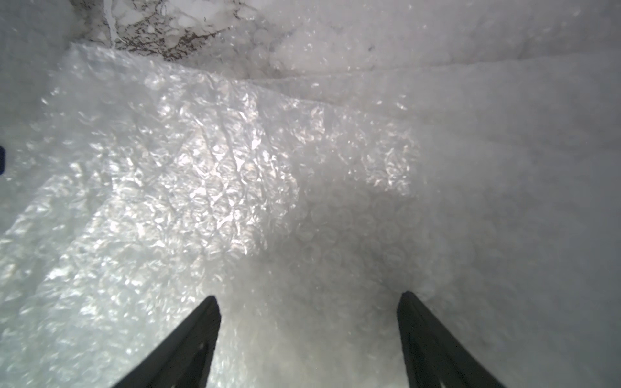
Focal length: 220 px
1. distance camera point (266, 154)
118 mm.
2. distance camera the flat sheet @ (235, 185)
118 mm.
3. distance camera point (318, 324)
112 mm.
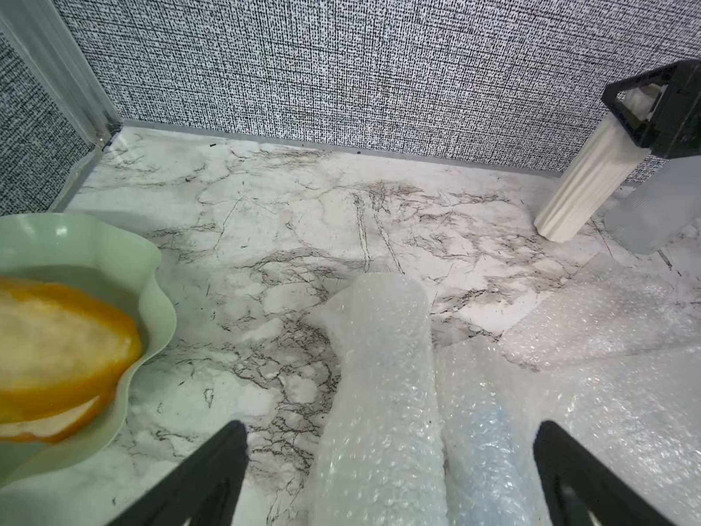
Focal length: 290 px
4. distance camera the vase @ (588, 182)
316 mm.
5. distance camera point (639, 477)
245 mm.
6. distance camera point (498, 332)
319 mm.
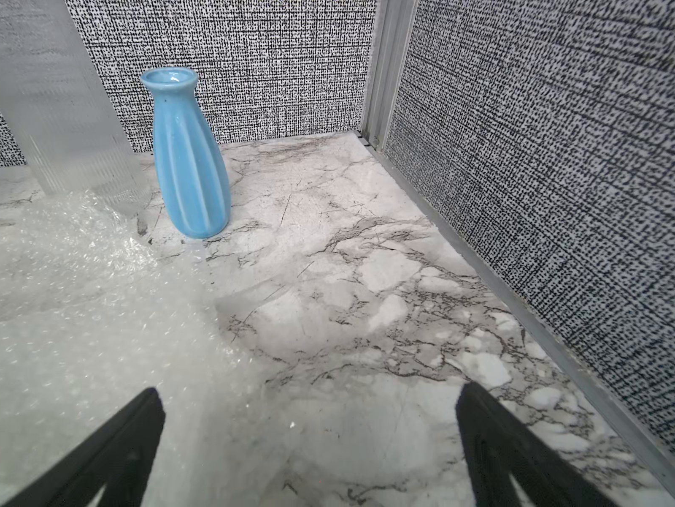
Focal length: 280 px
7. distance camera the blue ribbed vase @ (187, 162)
204 mm.
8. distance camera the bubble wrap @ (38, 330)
181 mm.
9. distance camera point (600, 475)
178 mm.
